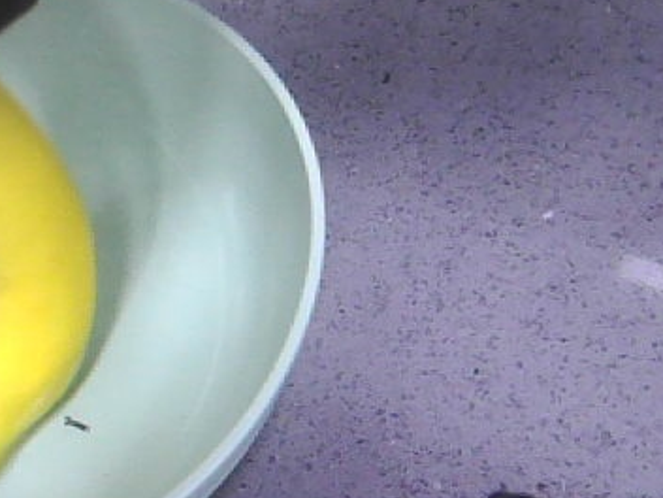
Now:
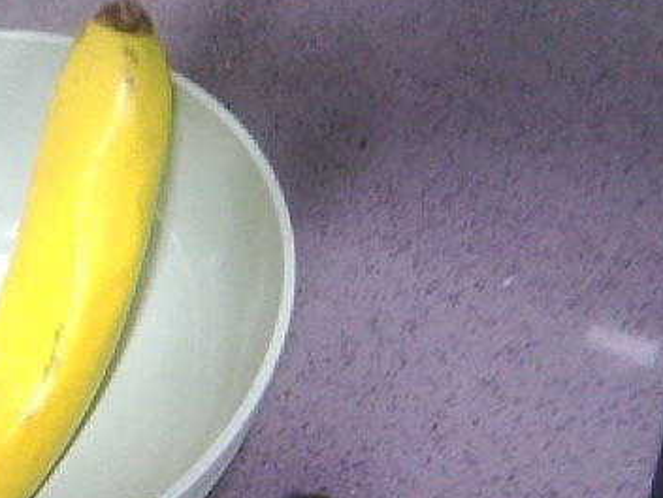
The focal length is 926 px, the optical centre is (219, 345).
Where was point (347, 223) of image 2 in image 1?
[374, 162]
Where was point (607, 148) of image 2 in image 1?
[649, 68]
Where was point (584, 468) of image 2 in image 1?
[639, 407]
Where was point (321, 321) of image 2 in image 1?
[351, 266]
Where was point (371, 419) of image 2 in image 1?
[409, 366]
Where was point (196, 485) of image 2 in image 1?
[236, 448]
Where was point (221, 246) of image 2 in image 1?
[243, 189]
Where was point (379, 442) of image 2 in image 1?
[419, 390]
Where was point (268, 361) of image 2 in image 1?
[300, 305]
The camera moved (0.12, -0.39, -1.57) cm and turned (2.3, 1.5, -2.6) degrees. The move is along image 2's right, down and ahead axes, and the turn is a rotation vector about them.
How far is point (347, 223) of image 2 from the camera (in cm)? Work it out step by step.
In image 1: (374, 162)
Lens distortion: small
Without the rotation = (374, 162) rotated by (-2.3, -1.5, 2.6) degrees = (355, 208)
Parallax in y = 208 - 223 = -15 px
Pixels from centre = 208 - 345 = -137 px
Depth = (focal length * move down - pixels from centre * move ahead) / parallax = (926 * (-0.39) - (-137) * (-1.57)) / (-15) = (-361.14 - 215.09) / (-15) = -576.23 / (-15) = 38.4 cm
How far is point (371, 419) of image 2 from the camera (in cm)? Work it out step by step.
In image 1: (409, 366)
Lens distortion: small
Without the rotation = (409, 366) rotated by (-2.3, -1.5, 2.6) degrees = (382, 411)
Parallax in x = 382 - 371 = 11 px
Pixels from centre = 382 - 219 = 163 px
Depth = (focal length * move right - pixels from centre * move ahead) / parallax = (926 * 0.12 - 163 * (-1.57)) / 11 = (111.12 - (-255.91)) / 11 = 367.03 / 11 = 33.4 cm
